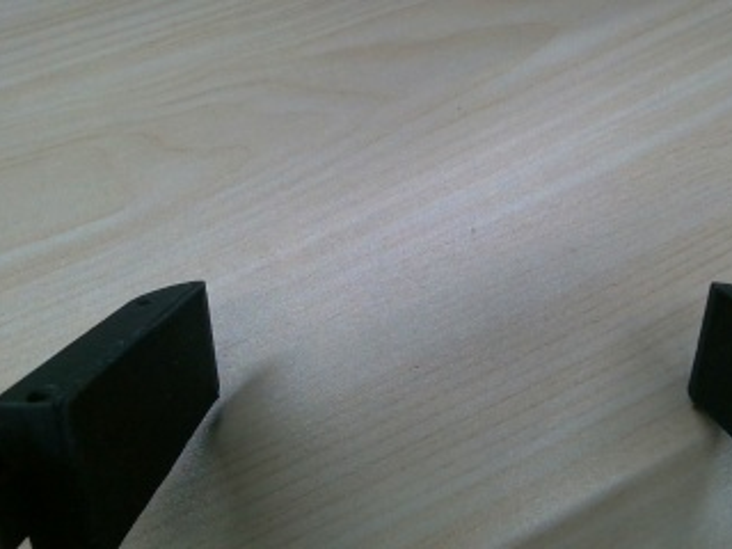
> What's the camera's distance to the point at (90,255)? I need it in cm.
17.2
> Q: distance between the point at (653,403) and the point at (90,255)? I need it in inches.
7.1
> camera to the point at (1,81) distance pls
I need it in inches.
8.5
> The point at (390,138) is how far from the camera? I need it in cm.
18.1
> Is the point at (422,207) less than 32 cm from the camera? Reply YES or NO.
YES
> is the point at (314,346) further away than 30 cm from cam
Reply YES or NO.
NO
